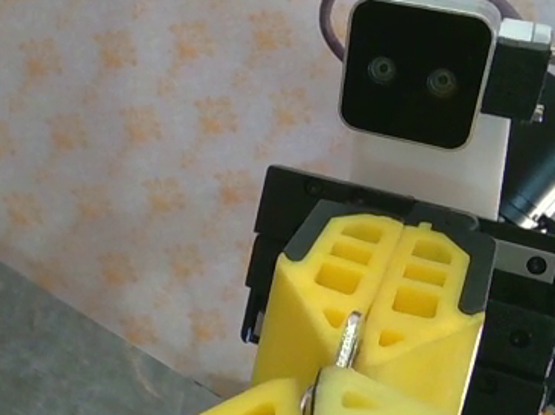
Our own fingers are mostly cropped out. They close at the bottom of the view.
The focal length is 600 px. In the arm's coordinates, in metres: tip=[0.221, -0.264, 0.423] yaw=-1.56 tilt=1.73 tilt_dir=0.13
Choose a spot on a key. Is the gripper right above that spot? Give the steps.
Key: at (352, 339)
Spot straight below the gripper: below the image
Gap right in the image ~ 0.007 m
Gap up in the image ~ 0.027 m
Image right, in the arm's axes = (cos(yaw), sin(yaw)) = (cos(-1.56), sin(-1.56)) = (0.011, -1.000)
Image up, in the arm's axes = (-sin(yaw), cos(yaw)) = (1.000, 0.011)
Move = gap right * image right + gap up * image up = 0.007 * (0.011, -1.000) + 0.027 * (1.000, 0.011) = (0.027, -0.007) m
Target = tip + move = (0.221, -0.264) + (0.027, -0.007) = (0.248, -0.271) m
Length of the move = sqrt(0.027**2 + (-0.007)**2) = 0.028 m
Lined up (within 0.02 m)? 0.028 >= 0.02, so no
